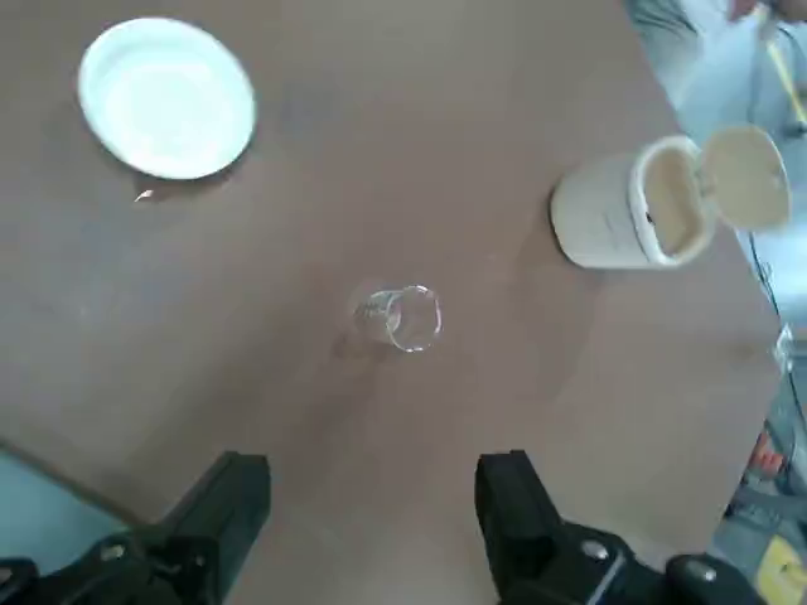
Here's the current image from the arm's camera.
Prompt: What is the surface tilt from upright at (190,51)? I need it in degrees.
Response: 35

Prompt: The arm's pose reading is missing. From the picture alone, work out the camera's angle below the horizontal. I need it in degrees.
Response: 62

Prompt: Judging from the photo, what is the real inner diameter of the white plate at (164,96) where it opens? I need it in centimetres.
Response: 11.2

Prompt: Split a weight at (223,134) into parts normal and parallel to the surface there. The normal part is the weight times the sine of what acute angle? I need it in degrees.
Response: 44

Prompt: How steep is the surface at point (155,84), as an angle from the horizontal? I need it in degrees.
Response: 9

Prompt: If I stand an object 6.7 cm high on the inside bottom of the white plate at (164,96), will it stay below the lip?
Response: Nope.

